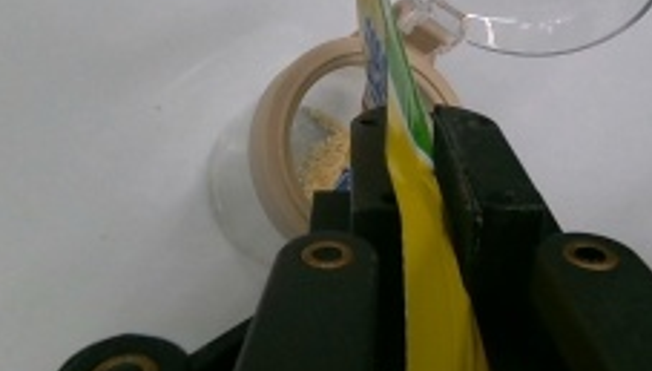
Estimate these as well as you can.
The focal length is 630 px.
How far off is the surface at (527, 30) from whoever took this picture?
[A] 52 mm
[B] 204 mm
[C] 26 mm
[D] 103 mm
[B]
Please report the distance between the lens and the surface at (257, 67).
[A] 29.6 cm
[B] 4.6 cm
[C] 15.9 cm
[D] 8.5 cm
[A]
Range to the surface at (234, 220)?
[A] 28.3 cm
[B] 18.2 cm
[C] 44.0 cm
[A]
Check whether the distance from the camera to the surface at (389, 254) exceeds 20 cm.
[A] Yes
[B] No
[B]
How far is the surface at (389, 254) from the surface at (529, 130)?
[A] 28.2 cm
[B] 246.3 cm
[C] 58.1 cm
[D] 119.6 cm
[A]
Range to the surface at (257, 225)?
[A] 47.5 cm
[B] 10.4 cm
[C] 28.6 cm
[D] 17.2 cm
[C]
